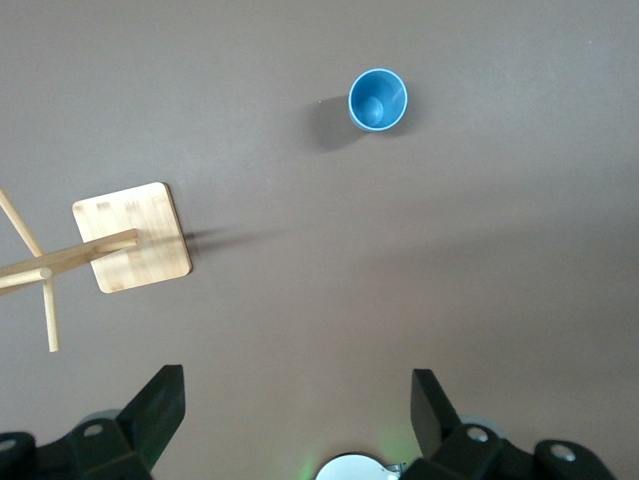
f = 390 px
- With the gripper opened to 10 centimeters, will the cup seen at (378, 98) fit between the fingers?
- Yes.
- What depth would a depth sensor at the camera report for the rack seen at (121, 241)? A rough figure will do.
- Roughly 55 centimeters.
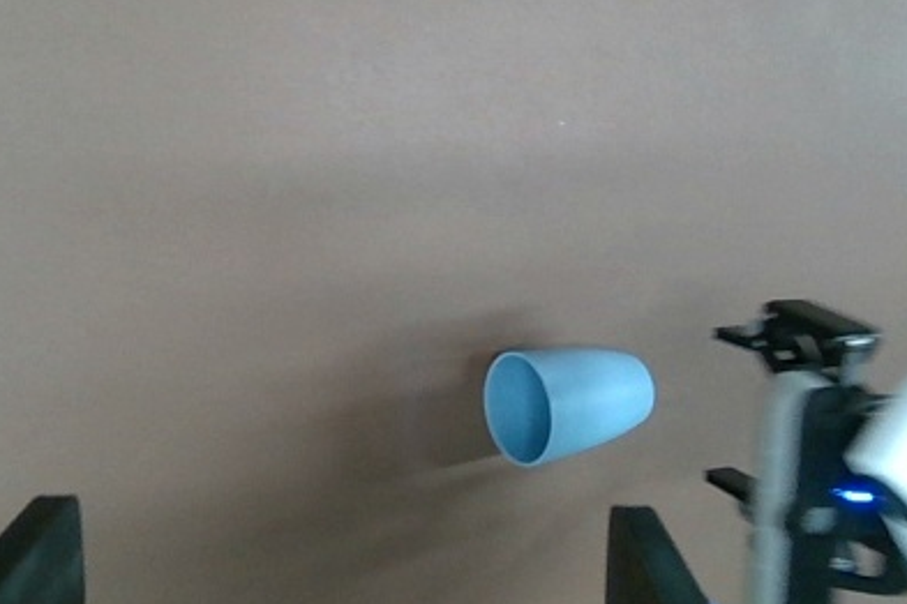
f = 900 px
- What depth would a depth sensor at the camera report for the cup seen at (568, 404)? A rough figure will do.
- Roughly 57 centimeters.
